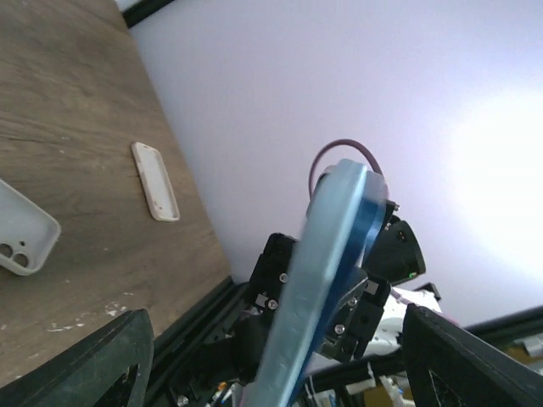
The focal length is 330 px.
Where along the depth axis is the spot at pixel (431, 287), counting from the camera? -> About 0.532 metres.
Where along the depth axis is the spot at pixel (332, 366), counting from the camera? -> About 0.854 metres.
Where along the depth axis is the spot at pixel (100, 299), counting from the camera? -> About 0.409 metres.
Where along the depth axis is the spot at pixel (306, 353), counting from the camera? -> About 0.101 metres.
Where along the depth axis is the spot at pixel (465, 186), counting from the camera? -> About 0.708 metres.
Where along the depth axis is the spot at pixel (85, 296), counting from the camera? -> About 0.392 metres.
